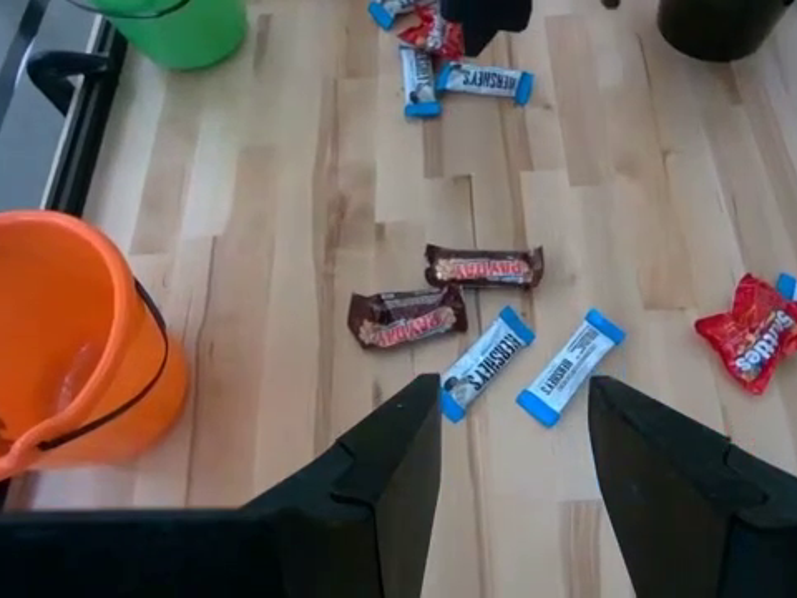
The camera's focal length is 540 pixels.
1. How far off are the gripper fingertips from the red candy wrapper seen at column 756, row 334 (cm)? Round it.
36 cm.
2. Along the approach direction, how far must the gripper still advance to reach the dark brown candy seen at column 394, row 318 (cm)? Round it.
29 cm.
3. left or right for the dark brown candy seen at column 394, row 318
Left.
